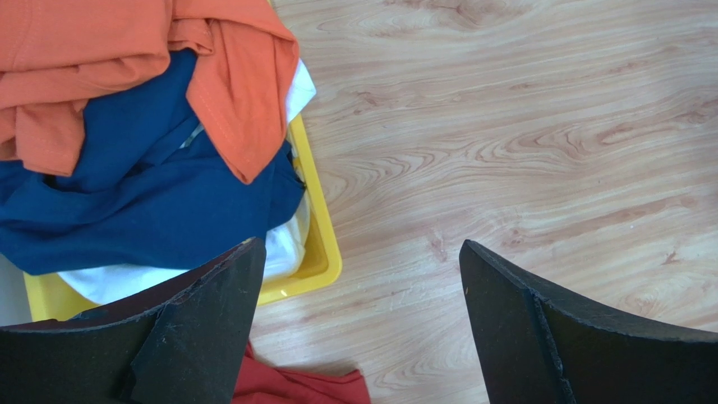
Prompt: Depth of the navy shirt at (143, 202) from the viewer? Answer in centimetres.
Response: 29.3 cm, roughly.

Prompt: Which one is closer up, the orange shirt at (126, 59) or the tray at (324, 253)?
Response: The orange shirt is nearer.

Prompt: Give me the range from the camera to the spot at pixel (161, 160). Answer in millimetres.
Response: 295 mm or so.

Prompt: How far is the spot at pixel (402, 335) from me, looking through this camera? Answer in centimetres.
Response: Roughly 37.9 cm from the viewpoint.

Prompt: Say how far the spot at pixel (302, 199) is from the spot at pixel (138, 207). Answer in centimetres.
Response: Estimated: 13.4 cm.

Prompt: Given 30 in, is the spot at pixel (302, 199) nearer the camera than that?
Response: Yes.

